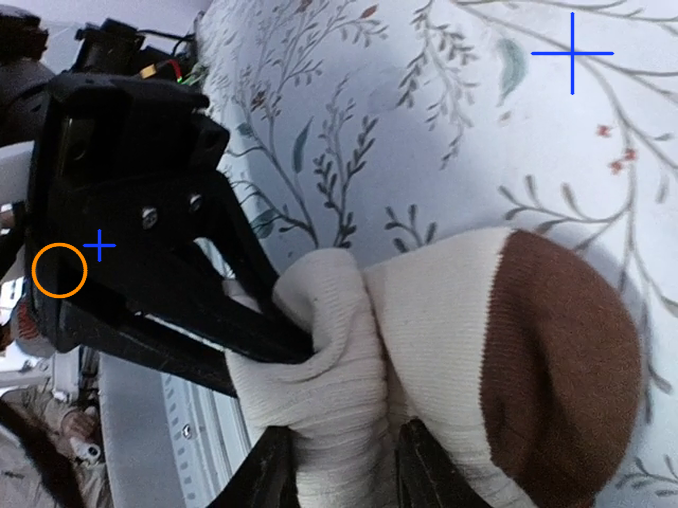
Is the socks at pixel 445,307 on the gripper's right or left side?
right

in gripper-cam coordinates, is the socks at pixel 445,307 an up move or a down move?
up

